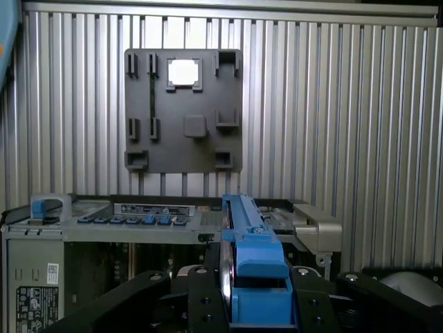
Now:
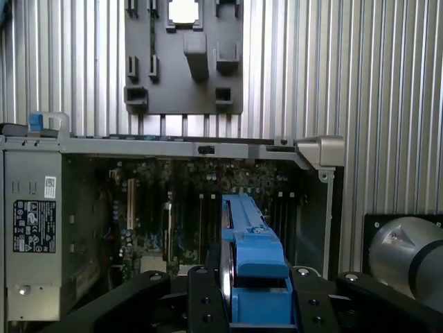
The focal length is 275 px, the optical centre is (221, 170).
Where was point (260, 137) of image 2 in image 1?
[259, 195]
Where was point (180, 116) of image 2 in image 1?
[180, 174]
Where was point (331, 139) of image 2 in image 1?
[328, 223]
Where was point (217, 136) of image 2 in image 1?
[216, 195]
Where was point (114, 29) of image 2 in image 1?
[114, 88]
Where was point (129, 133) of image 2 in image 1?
[130, 193]
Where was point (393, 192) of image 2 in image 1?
[391, 246]
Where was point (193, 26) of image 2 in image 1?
[193, 87]
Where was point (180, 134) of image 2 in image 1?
[180, 192]
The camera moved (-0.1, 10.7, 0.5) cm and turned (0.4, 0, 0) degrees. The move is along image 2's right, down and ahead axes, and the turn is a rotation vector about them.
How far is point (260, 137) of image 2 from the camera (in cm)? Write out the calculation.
In image 1: (259, 195)
Lens distortion: small
Corrected for the turn = (259, 195) rotated by (-0.4, 0, 0) degrees = (259, 197)
Shift in y = 197 - 137 = 60 px
Pixels from centre = 197 - 170 = 27 px
Depth = (focal length · move down - pixels from centre · move ahead) / shift = (275 · 10.7 - 27 · 0.5) / 60 = (2942.5 - 13.5) / 60 = 2929 / 60 = 48.8 cm
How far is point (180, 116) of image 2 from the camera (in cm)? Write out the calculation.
In image 1: (180, 174)
Lens distortion: small
Corrected for the turn = (180, 174) rotated by (-0.4, 0, 0) degrees = (180, 176)
Shift in y = 176 - 116 = 60 px
Pixels from centre = 176 - 170 = 6 px
Depth = (focal length · move down - pixels from centre · move ahead) / shift = (275 · 10.7 - 6 · 0.5) / 60 = (2942.5 - 3) / 60 = 2939.5 / 60 = 49.0 cm
